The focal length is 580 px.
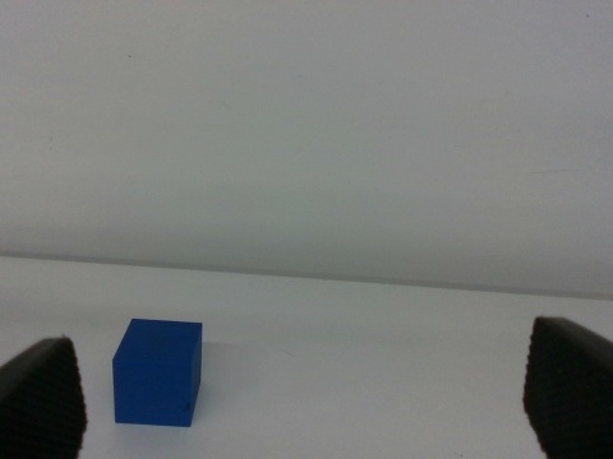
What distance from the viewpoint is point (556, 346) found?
0.108 metres

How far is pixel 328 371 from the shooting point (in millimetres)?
462

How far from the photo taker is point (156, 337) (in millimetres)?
391

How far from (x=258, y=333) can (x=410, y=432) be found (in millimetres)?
157

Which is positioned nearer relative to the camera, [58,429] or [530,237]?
[58,429]

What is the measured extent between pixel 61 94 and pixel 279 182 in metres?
0.241

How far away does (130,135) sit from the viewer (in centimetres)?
59.9

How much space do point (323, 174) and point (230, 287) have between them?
0.524 feet

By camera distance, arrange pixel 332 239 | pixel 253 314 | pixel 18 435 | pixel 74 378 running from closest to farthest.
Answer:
pixel 18 435, pixel 74 378, pixel 253 314, pixel 332 239

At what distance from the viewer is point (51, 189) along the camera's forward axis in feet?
2.023

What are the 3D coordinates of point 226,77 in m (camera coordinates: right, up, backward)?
(-0.081, 0.154, -0.581)

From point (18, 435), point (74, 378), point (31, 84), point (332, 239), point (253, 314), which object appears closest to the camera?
point (18, 435)

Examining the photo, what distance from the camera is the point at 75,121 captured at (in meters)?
0.590

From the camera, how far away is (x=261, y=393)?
1.394 feet

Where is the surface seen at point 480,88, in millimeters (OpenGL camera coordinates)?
(177, 143, -600)

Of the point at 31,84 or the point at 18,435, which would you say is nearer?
the point at 18,435

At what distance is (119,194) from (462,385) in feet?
1.309

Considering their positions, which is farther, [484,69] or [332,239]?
[332,239]

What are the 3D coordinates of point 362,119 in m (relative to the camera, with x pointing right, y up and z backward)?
(0.058, 0.115, -0.605)

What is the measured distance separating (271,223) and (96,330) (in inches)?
9.34

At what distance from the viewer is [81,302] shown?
51.8 cm

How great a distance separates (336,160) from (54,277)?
313 mm

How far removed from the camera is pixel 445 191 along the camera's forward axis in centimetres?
64.2
